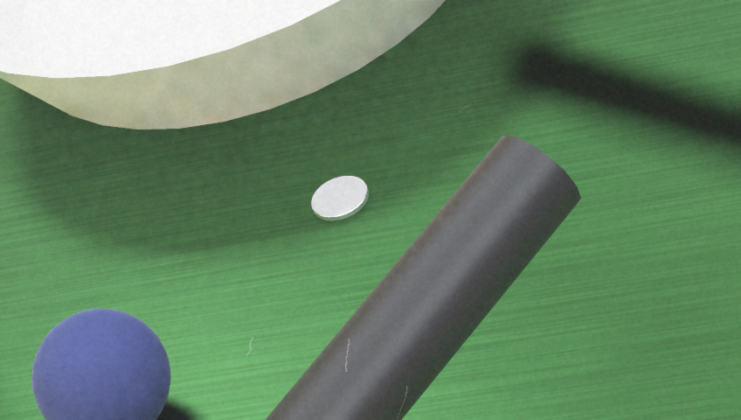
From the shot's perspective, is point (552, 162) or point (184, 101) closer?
point (552, 162)

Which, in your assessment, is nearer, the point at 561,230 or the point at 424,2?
the point at 561,230

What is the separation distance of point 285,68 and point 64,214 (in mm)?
91

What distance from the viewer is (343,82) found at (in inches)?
25.13

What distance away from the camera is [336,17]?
602 mm

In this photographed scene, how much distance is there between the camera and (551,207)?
38.8 cm

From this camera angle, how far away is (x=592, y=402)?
19.69 inches

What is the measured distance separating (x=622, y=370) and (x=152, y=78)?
193mm

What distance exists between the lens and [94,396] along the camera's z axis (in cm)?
51.7

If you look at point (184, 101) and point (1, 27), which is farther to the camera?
point (1, 27)

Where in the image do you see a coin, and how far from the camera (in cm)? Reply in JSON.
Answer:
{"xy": [340, 198], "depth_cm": 59.1}

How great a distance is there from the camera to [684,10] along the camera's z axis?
0.610 meters

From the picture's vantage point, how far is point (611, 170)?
565mm

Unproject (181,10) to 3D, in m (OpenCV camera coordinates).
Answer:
(-0.071, -0.075, 0.695)

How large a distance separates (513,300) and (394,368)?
0.547 feet

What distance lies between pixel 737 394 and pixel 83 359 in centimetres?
17.9

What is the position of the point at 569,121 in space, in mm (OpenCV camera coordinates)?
(63, -28, 587)

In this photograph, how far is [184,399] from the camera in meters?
0.548
